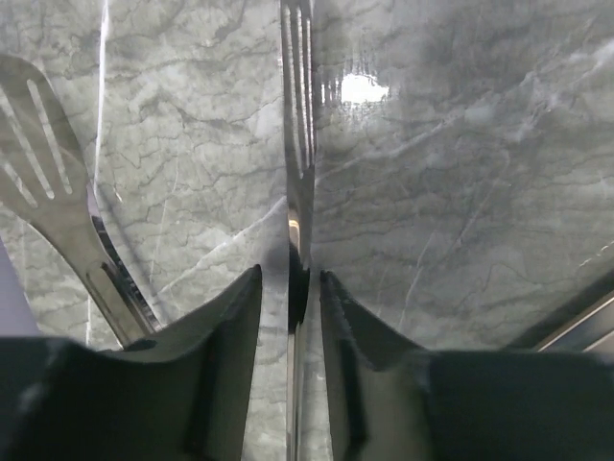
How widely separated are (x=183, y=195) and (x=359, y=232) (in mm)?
74

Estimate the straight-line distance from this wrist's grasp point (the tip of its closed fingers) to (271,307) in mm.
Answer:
25

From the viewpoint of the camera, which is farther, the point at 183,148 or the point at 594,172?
the point at 183,148

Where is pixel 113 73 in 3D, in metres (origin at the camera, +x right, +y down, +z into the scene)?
(-0.074, -0.062, 0.144)

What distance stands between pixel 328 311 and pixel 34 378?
0.080 meters

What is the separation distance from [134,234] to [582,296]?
7.14 inches

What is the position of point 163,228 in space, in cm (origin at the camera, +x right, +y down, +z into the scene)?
(-6.3, -0.2, 16.5)

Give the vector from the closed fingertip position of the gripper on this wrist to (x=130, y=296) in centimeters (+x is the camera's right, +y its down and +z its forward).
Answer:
(-7.5, 1.2, 2.5)

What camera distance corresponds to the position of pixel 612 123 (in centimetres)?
11.0

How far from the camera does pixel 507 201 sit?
12.6cm

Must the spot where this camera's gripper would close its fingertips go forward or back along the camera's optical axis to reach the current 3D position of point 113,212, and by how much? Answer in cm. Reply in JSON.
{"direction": "forward", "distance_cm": 2.0}

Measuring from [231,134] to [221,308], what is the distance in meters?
0.071

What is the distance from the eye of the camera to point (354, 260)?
5.83 inches

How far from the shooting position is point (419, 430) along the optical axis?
3.1 cm

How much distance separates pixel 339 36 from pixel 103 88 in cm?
9.5

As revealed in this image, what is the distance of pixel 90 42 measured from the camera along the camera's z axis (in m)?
0.142

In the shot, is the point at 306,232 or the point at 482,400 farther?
the point at 306,232

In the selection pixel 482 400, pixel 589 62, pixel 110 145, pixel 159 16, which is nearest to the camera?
pixel 482 400

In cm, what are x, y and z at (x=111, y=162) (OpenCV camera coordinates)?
(-8.3, -3.0, 15.9)

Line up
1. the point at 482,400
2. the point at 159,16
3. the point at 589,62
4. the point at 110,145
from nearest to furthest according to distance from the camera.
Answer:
the point at 482,400, the point at 589,62, the point at 159,16, the point at 110,145

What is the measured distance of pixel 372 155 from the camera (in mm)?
131

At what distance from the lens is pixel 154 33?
134 millimetres

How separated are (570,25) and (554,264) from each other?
7.4cm

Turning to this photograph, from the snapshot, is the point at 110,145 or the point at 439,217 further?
the point at 110,145

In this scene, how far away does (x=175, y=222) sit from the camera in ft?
0.533

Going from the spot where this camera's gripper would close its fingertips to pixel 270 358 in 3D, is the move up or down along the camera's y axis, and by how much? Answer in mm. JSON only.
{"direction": "down", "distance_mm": 42}

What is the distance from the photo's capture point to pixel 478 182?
126 mm
